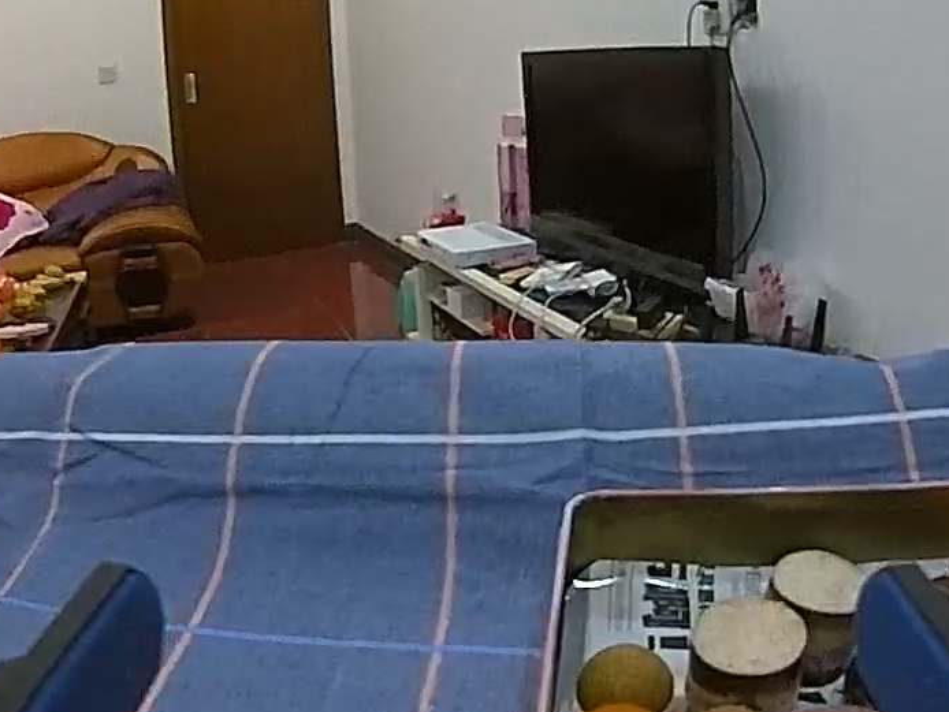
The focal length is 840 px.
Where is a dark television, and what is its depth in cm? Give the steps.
Position in the image: (632, 129)
Opposite edges: (626, 49), (632, 245)
Size in pixels = sqrt((632 - 626)**2 + (245 - 49)**2) = 196 px
True size ~ 42.7 cm
Depth = focal length * true size / size in pixels = 840 * 42.7 / 196 = 183.0 cm
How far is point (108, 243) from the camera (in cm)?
294.1
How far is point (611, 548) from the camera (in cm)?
27.9
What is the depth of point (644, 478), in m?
0.307
